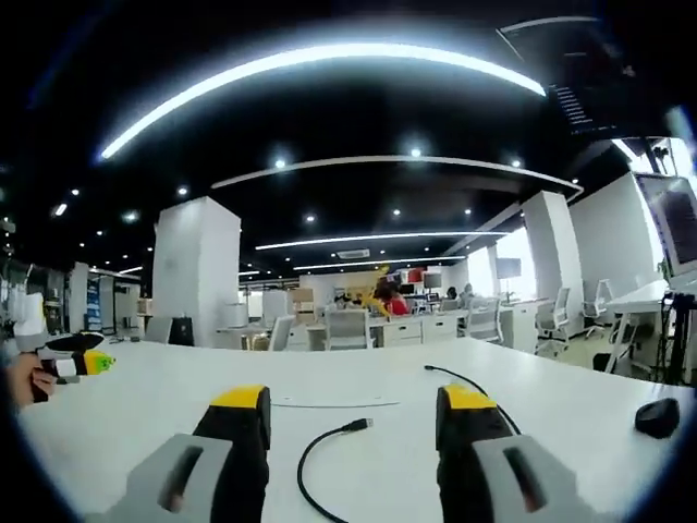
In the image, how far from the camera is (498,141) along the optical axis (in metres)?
2.23

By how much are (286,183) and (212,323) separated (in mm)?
2356

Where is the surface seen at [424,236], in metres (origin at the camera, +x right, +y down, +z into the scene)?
(1.743, -0.946, 5.275)

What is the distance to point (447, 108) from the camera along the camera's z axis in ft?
6.07

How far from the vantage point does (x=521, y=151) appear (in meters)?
2.31

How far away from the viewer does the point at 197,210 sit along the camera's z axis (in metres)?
2.55

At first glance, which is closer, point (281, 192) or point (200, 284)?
point (200, 284)

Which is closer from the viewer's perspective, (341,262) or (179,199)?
(179,199)

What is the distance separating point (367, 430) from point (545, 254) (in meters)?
4.37

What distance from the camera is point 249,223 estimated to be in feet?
14.92

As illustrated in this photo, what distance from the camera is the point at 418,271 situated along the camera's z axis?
5.75 metres

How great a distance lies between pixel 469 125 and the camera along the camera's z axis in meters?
2.07

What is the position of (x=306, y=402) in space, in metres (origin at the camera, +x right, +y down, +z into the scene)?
(-0.096, 0.271, 0.436)

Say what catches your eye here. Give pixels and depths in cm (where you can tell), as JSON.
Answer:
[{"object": "black data cable", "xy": [301, 470]}, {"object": "white desk", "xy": [163, 404]}, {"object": "white port strip", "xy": [327, 404], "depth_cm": 42.2}]

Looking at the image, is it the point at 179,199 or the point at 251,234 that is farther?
the point at 251,234

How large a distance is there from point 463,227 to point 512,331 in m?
3.87

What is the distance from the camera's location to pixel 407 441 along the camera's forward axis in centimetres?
26.2

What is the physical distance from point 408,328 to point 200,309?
2500mm
